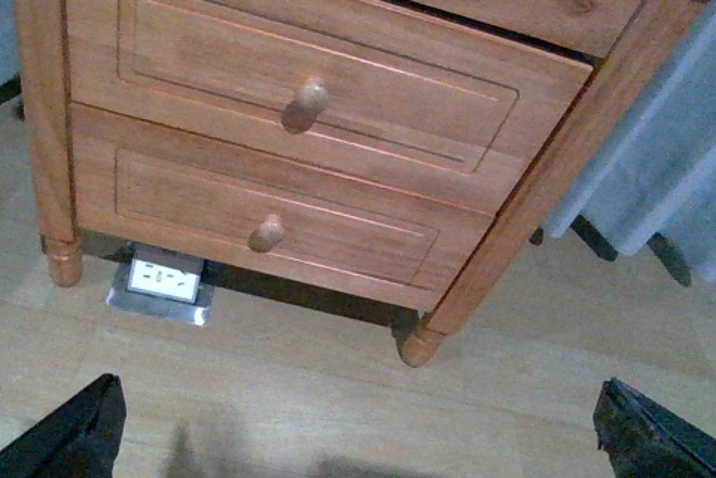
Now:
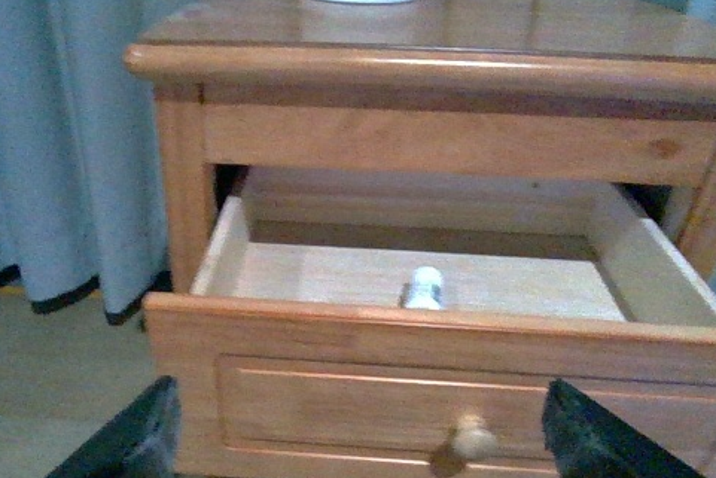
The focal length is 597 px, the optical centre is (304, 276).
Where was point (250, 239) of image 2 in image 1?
hidden
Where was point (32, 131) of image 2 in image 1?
out of view
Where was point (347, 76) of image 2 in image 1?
out of view
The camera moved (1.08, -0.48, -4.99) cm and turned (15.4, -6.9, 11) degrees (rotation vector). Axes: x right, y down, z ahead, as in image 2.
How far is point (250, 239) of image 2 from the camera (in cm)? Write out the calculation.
In image 1: hidden, so can't triangulate
Estimated depth ≈ 57.9 cm
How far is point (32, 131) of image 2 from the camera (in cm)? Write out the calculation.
In image 1: out of view, so can't triangulate
Estimated depth ≈ 80.0 cm
